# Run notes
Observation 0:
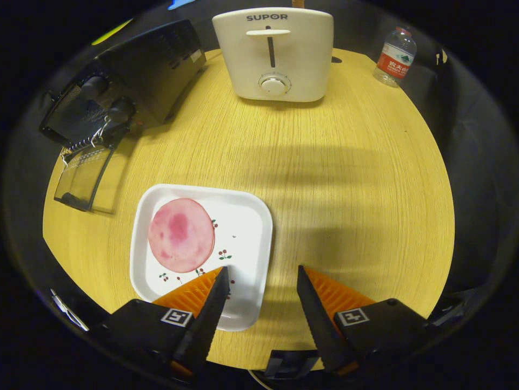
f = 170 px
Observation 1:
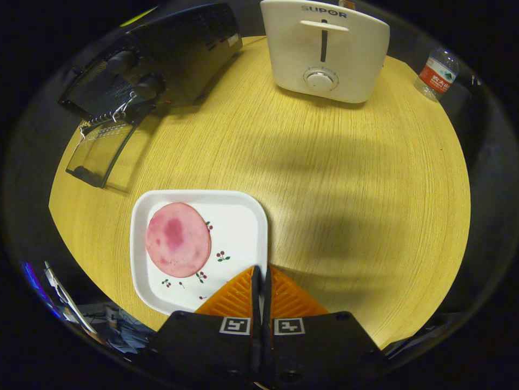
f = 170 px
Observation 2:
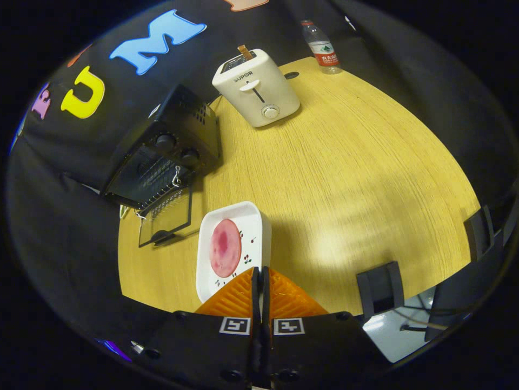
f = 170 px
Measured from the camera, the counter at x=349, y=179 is twenty-three centimetres away.
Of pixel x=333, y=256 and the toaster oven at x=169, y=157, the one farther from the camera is the toaster oven at x=169, y=157.
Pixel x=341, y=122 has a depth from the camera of twenty-eight centimetres.
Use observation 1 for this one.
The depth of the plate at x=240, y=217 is sixteen centimetres.
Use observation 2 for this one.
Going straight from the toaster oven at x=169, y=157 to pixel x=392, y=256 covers forty-two centimetres.
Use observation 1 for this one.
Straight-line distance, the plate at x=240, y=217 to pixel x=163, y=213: nine centimetres.
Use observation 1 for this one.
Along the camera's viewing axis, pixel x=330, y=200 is fourteen centimetres out.
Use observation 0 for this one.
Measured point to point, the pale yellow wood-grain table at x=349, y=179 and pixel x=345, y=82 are twenty-two centimetres apart.
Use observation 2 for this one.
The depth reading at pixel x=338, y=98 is thirty-one centimetres.
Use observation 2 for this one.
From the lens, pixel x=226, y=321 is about six centimetres away.
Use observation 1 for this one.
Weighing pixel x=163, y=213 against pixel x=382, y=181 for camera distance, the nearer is pixel x=382, y=181.
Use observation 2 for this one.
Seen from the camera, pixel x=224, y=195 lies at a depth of thirty-four centimetres.
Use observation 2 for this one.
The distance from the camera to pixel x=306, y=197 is twenty-five centimetres.
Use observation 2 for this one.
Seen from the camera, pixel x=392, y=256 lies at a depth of fifteen centimetres.
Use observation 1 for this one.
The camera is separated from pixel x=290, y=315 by seven centimetres.
